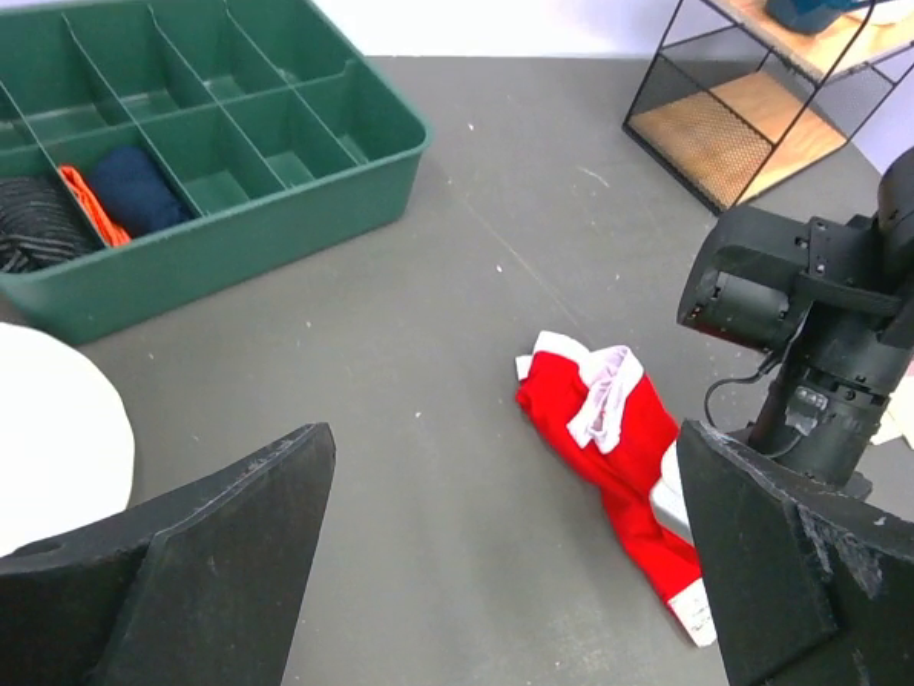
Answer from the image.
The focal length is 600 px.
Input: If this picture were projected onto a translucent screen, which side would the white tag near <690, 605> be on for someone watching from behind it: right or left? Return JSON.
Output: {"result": "left"}
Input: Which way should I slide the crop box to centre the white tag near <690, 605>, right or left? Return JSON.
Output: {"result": "right"}
